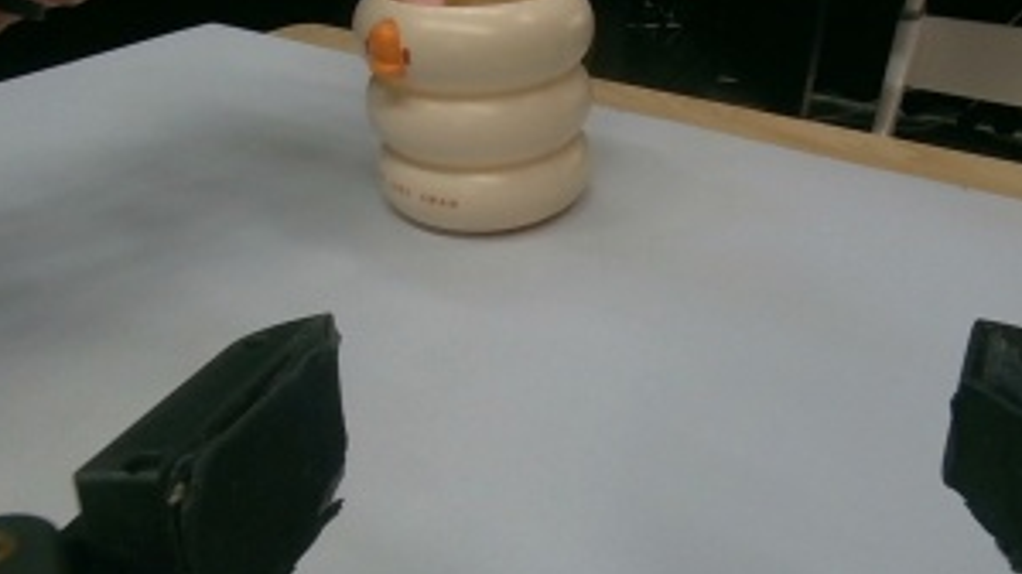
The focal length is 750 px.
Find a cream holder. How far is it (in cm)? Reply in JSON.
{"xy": [476, 97], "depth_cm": 29.9}
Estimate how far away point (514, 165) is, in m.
0.320
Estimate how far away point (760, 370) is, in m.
0.264
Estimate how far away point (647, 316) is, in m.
0.290
